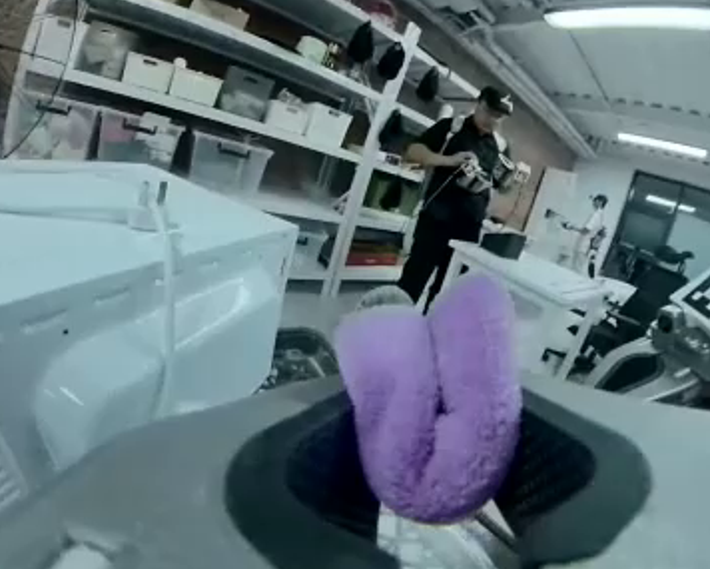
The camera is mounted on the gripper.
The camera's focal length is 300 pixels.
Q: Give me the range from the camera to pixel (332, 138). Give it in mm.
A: 1740mm
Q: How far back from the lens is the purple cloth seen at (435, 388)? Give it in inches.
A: 3in
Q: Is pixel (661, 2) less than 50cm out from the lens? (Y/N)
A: N
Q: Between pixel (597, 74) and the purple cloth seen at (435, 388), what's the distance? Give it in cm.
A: 415cm
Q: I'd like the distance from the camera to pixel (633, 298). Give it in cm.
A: 154cm
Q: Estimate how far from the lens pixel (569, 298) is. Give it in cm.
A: 92cm
